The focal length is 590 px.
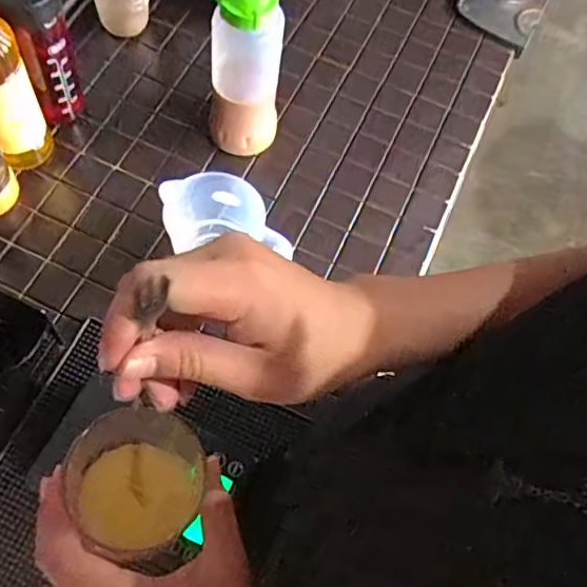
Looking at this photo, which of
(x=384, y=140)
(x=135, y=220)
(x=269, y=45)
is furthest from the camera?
(x=384, y=140)

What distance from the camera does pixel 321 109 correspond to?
0.836m

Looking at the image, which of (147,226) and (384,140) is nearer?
(147,226)

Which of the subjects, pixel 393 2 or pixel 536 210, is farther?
pixel 536 210

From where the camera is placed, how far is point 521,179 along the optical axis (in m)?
1.948

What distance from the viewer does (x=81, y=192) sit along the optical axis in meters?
0.735

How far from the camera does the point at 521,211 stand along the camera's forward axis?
73.93 inches

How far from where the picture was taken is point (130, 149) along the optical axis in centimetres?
75.4

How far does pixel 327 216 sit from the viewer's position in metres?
0.748

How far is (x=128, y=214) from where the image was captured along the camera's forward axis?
0.724m

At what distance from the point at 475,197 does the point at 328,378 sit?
5.723 feet

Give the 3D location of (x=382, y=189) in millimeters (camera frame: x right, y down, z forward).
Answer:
(114, -136, 776)

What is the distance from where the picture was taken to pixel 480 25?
94.6 centimetres

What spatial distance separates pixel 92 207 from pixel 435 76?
0.537m

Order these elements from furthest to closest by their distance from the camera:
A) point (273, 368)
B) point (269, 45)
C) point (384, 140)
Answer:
1. point (384, 140)
2. point (269, 45)
3. point (273, 368)

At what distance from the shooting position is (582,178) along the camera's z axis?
1.946 meters

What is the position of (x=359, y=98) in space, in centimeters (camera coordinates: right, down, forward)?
(9.3, -27.6, 84.7)

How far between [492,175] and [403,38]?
1.143 meters

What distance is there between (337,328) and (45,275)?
1.677ft

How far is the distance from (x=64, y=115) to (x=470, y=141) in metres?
0.553

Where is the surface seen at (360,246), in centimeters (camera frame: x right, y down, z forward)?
(8.2, -5.8, 73.0)

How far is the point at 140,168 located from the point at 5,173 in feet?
0.535

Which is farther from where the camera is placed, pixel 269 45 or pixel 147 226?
pixel 147 226
